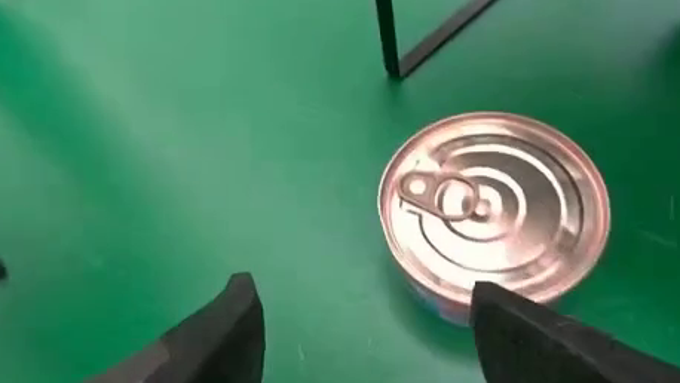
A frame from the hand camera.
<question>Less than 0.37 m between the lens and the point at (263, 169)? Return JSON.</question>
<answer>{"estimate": true}</answer>
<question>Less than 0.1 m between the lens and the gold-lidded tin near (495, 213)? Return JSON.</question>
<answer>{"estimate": false}</answer>
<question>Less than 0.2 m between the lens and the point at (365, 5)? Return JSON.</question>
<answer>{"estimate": false}</answer>
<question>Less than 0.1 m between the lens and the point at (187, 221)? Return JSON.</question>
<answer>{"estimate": false}</answer>
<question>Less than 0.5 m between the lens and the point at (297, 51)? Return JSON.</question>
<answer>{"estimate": true}</answer>
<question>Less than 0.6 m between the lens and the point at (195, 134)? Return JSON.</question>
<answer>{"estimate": true}</answer>
